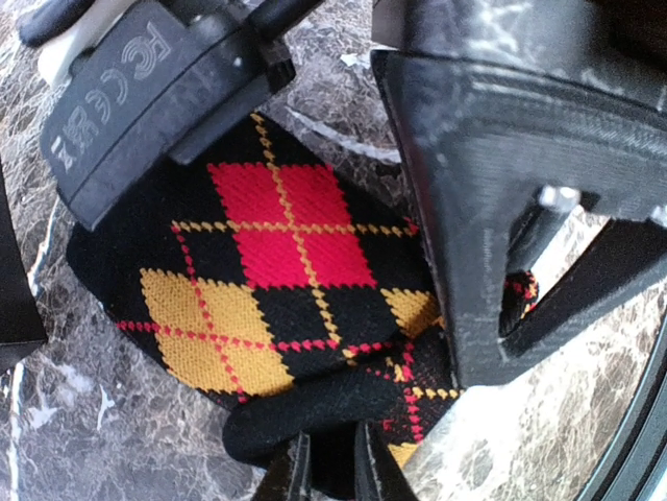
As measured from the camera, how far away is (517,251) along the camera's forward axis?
0.091 m

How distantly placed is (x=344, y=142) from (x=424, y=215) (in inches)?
3.10

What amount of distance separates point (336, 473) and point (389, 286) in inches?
2.19

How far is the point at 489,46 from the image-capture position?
0.025m

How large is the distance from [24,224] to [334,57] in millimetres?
141

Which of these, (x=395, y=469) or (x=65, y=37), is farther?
(x=395, y=469)

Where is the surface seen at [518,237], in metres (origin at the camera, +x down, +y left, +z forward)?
(-0.004, -0.053, 0.089)

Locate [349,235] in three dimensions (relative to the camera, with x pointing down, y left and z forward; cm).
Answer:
(-0.5, -0.7, 9.8)

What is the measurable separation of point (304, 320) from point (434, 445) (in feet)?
0.203

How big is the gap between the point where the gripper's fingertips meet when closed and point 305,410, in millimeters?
13

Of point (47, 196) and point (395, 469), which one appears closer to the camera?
point (395, 469)

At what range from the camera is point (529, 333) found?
0.230 feet

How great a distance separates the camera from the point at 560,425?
104 mm

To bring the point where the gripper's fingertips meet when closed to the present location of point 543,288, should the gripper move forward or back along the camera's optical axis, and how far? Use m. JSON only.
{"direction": "forward", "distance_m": 0.020}

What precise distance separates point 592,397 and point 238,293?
5.36 inches

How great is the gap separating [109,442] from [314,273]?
9.8cm

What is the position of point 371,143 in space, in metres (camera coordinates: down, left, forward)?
(-0.036, -0.016, 0.116)

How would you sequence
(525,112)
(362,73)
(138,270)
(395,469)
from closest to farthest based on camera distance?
(525,112)
(395,469)
(138,270)
(362,73)

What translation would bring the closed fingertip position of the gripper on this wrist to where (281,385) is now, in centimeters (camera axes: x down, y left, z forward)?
(-1.5, 1.4, 0.3)

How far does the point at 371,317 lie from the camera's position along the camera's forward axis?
96 millimetres

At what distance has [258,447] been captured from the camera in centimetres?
8.6

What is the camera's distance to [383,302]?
0.318 ft

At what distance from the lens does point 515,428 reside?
10.4cm

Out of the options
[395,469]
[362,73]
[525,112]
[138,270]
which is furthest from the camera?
[362,73]

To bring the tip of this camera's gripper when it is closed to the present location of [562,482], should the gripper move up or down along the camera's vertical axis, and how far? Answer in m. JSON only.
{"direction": "down", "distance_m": 0.040}

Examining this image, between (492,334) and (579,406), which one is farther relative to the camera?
(579,406)

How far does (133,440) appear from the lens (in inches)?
3.99
